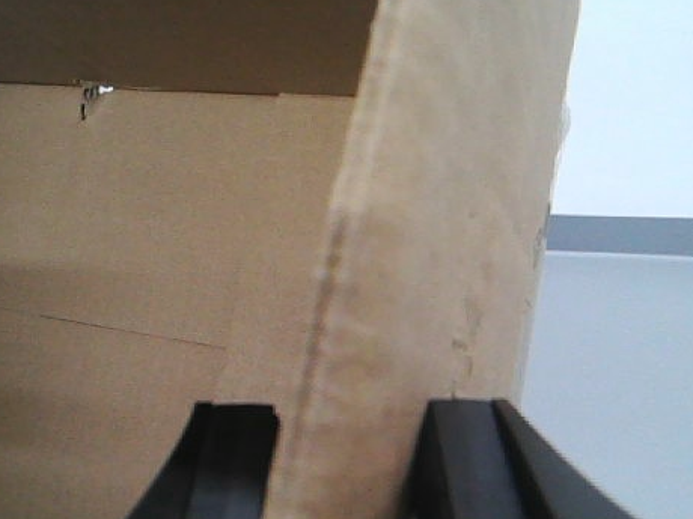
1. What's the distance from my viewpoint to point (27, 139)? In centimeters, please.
42.1
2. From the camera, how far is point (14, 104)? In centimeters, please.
43.0
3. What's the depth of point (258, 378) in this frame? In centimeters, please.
34.7
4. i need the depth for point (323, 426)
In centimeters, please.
7.6
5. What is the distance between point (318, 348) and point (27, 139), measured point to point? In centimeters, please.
39.3
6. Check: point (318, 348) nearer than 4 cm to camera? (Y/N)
N
